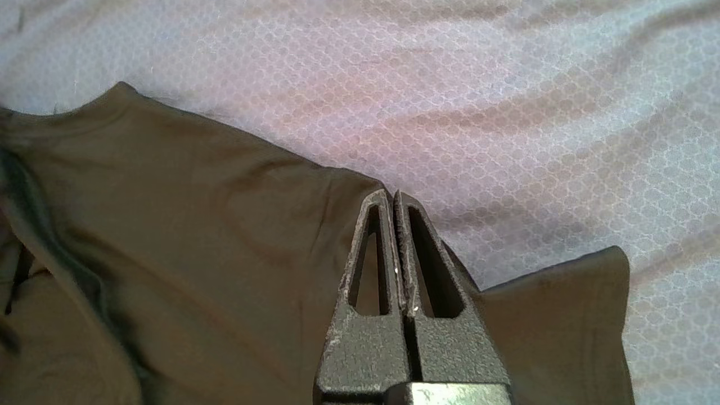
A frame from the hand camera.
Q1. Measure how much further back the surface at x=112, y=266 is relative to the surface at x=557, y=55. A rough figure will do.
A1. approximately 6 centimetres

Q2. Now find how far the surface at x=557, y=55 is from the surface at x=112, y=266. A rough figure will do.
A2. approximately 34 centimetres

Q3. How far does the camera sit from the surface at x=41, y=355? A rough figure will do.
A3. approximately 28 centimetres

